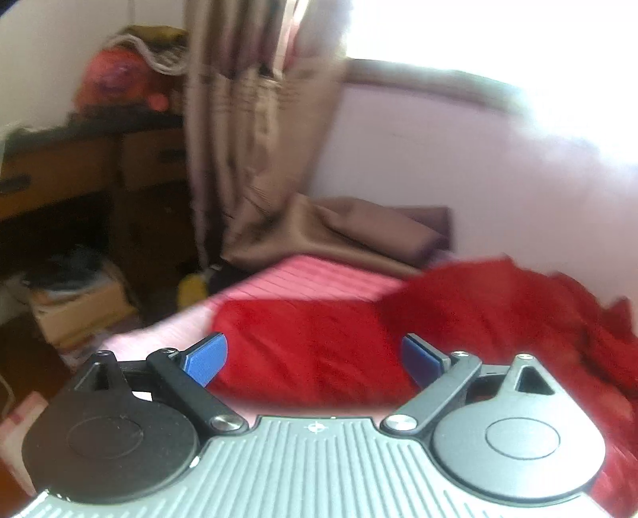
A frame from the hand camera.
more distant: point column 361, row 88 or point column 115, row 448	point column 361, row 88
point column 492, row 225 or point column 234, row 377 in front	point column 234, row 377
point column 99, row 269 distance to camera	65.0 centimetres
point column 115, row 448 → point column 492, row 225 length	66.4 centimetres
